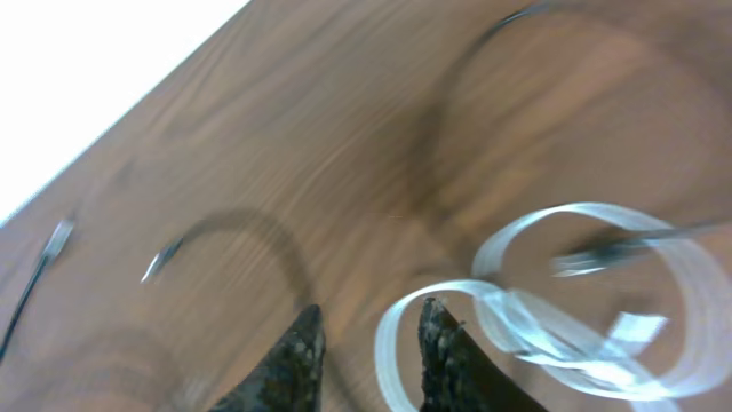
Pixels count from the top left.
- depth from camera for pixel 225,192
Tell me briefly.
- In this image, the depth of pixel 225,192 is roughly 33.8 cm.
- Distance of pixel 146,137 from camera < 79 cm?
- Yes
- Quick one: depth of pixel 415,337? Tell me briefly.
- The distance from the camera to pixel 415,337 is 24.9 cm.
- In terms of depth, which comes first from the camera: pixel 105,223 or pixel 605,81? Tell me briefly.
- Of pixel 105,223 and pixel 605,81, the lower depth value goes to pixel 605,81.
- What's the range from the camera to pixel 223,74? Tell me briefly.
- The camera sees pixel 223,74 at a depth of 38.7 cm.
